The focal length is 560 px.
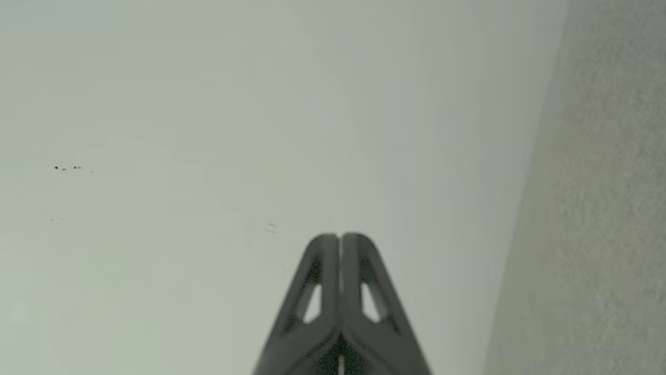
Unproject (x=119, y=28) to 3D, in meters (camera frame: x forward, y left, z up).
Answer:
(0.581, 0.222, 0.164)

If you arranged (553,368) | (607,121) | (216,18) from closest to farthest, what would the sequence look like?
(607,121) → (553,368) → (216,18)

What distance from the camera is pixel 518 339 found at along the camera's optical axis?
1.302 ft

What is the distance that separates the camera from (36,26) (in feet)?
1.899

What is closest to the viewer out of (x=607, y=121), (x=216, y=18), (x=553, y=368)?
(x=607, y=121)

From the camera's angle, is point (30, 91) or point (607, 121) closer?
point (607, 121)

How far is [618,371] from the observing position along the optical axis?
0.251 metres

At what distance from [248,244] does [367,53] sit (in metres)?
0.266

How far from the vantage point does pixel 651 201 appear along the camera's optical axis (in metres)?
0.230

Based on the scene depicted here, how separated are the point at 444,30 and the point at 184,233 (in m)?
0.379

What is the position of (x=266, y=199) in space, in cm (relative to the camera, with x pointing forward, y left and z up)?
(65.3, 7.9, -1.5)

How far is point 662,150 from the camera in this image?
225 millimetres

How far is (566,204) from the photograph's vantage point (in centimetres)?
31.5

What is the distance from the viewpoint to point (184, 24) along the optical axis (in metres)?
0.579

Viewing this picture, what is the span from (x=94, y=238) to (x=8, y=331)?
0.692ft

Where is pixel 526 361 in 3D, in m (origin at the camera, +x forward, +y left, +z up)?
(0.380, -0.136, -0.122)

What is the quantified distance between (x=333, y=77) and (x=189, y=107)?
0.163 meters

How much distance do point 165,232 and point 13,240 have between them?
0.189 m

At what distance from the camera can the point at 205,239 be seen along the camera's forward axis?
2.201 feet

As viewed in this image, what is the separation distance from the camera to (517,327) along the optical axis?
1.324ft

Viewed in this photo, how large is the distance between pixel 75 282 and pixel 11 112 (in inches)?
8.90

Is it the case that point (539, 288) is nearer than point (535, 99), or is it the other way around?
point (539, 288)

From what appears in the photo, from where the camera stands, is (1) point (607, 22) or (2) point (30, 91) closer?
(1) point (607, 22)
